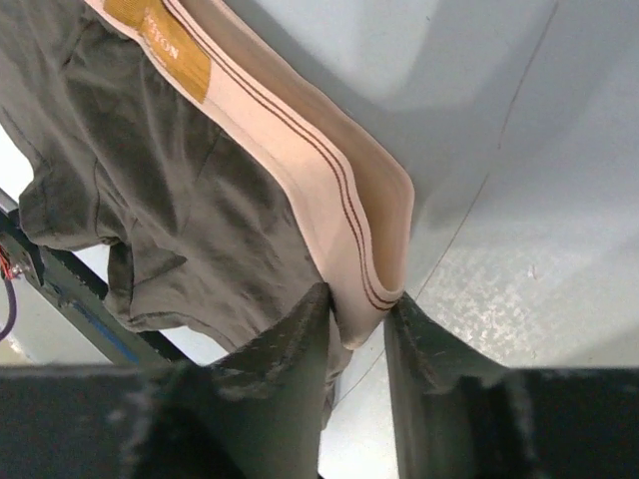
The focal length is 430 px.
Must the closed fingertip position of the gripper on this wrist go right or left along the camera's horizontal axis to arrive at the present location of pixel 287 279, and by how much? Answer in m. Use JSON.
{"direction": "left", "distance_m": 0.028}

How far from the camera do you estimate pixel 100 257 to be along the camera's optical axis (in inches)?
14.08

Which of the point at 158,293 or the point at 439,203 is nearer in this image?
the point at 439,203

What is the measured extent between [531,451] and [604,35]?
0.099 metres

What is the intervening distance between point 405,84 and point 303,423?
9.8 cm

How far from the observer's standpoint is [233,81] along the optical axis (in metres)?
0.155

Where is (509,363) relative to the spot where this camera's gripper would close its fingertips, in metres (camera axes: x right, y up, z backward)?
(0.060, -0.030, -0.009)

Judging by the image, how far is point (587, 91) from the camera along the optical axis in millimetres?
99

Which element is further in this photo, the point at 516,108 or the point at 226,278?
the point at 226,278

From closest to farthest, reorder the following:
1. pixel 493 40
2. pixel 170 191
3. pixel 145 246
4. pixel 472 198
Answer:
pixel 493 40 → pixel 472 198 → pixel 170 191 → pixel 145 246

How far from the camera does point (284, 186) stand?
6.36 inches

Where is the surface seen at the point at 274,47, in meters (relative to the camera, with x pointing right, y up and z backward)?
(-0.015, 0.067, -0.151)

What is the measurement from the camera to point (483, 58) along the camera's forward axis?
4.36 inches

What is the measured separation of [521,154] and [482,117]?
0.050 feet

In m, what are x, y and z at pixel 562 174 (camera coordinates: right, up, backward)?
(0.067, 0.018, -0.113)

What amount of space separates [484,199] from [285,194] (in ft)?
0.255

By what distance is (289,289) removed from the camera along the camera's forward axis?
202 mm

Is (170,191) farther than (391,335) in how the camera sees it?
Yes

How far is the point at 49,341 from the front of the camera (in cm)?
65.8

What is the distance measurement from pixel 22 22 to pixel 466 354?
0.273 metres

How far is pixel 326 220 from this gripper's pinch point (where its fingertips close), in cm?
2.7

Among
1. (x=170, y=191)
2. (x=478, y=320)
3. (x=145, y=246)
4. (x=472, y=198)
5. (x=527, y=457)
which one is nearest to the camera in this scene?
(x=527, y=457)

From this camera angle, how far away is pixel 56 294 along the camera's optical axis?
0.484m

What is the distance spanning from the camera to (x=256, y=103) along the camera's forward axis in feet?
0.502

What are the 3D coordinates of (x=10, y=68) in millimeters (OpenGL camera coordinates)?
(-177, 98, -262)

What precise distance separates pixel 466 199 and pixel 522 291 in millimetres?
37

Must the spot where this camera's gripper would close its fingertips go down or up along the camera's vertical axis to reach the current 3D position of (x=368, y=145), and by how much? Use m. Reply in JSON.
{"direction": "up", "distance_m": 0.049}
